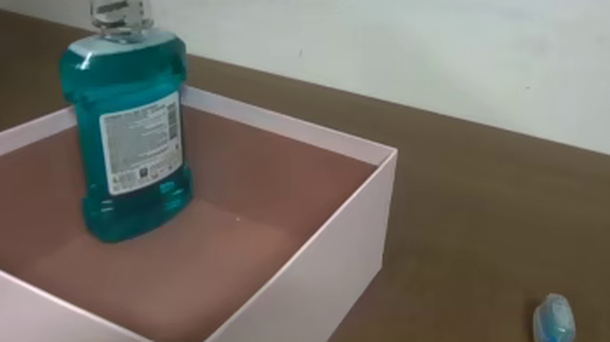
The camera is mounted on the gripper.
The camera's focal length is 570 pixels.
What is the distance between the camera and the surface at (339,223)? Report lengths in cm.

That's 28.1 cm.

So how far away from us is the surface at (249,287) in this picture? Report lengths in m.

Roughly 0.364 m from the viewpoint.

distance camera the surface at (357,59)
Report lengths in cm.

64.2 cm, roughly.

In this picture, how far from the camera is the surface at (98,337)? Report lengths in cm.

It's roughly 21.6 cm from the lens.

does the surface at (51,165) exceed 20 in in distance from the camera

Nope

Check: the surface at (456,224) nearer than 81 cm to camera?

Yep

